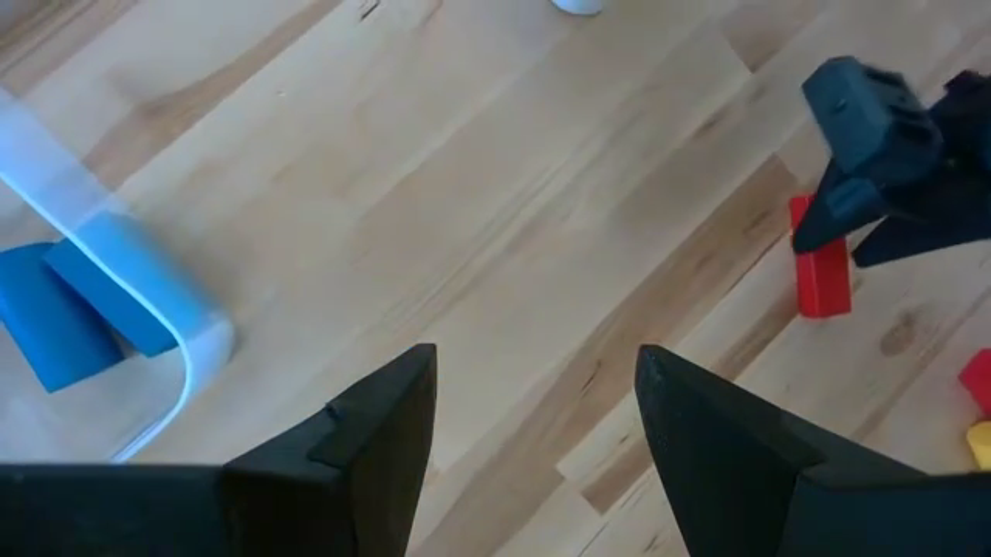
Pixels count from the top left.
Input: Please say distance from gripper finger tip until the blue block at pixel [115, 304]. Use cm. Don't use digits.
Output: twenty-one centimetres
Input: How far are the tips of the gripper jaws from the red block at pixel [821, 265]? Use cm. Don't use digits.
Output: twenty-seven centimetres
